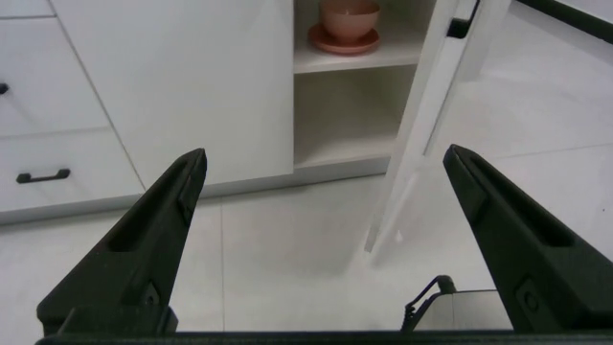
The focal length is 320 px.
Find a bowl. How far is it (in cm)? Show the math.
Pixel: (348, 17)
Endpoints: (320, 21), (376, 21)
Size in the image = 376 - 320 = 56 px
Real size: about 12.9 cm
Distance = focal length * real size / size in the image = 320 * 12.9 / 56 = 73.7 cm
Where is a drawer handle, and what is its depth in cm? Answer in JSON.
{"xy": [24, 177], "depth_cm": 68.3}
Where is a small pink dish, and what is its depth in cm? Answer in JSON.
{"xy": [327, 42], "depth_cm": 71.7}
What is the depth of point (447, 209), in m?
0.921
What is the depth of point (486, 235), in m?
0.104
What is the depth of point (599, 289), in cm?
6.8
